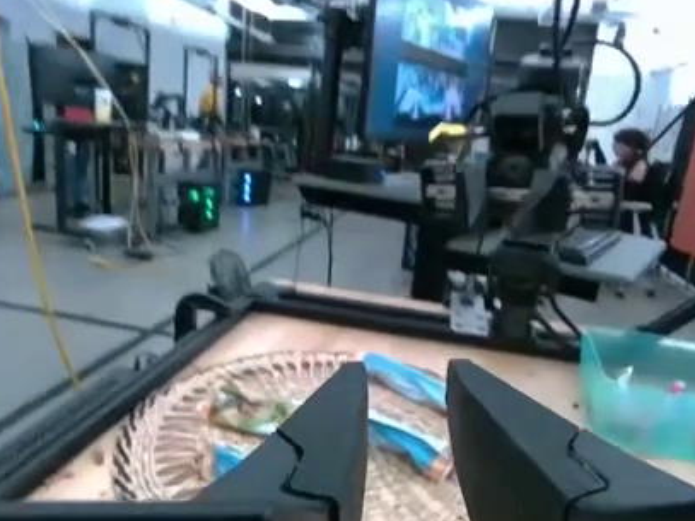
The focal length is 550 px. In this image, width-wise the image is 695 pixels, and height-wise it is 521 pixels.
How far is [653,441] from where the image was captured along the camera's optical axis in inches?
20.27

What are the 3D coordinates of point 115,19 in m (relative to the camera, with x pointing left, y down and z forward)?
(2.106, -2.181, 5.075)

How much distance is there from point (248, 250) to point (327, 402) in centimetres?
477.6

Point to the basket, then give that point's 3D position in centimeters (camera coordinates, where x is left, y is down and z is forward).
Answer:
[227, 429], at (10.4, 14.7, 47.5)

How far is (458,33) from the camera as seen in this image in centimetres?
147.2

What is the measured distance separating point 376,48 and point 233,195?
5.202 m

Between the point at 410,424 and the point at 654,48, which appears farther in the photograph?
the point at 654,48

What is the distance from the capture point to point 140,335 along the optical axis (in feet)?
9.435

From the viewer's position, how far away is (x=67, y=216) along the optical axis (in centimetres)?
469.1

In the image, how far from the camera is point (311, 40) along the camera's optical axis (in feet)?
18.836

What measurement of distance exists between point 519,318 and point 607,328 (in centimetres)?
11.3

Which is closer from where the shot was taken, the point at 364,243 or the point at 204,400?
the point at 204,400

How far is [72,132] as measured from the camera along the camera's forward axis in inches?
159.42

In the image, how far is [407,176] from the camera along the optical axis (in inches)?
56.81

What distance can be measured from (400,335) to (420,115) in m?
0.785

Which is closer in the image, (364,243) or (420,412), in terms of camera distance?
(420,412)

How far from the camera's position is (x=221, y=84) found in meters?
5.791

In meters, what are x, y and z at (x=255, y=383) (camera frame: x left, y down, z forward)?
(0.096, 0.129, 0.574)
